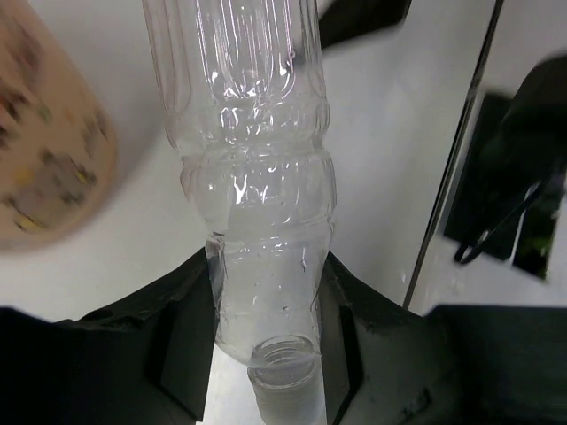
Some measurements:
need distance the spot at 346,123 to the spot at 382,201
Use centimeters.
My estimate is 10.2 cm.

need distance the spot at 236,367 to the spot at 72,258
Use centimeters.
My estimate is 20.0 cm.

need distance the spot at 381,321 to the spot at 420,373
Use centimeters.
My estimate is 2.7 cm.

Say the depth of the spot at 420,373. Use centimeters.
The spot at 420,373 sits about 4.4 cm away.

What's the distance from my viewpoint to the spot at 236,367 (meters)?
0.332 m.

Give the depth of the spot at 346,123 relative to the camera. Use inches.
Somewhere near 16.1 in.

